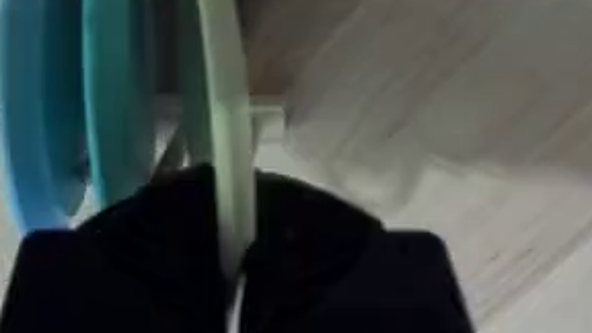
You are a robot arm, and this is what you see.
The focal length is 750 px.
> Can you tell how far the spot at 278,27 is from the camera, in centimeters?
Around 29.5 centimeters.
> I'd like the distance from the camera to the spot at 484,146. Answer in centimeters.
I'd say 31.1 centimeters.
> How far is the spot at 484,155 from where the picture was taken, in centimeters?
Roughly 31.2 centimeters from the viewpoint.
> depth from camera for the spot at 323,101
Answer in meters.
The camera is 0.306 meters from the spot at 323,101.
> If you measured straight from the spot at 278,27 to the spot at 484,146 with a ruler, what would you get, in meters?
About 0.096 meters, straight-line.
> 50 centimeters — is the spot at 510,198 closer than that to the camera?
yes
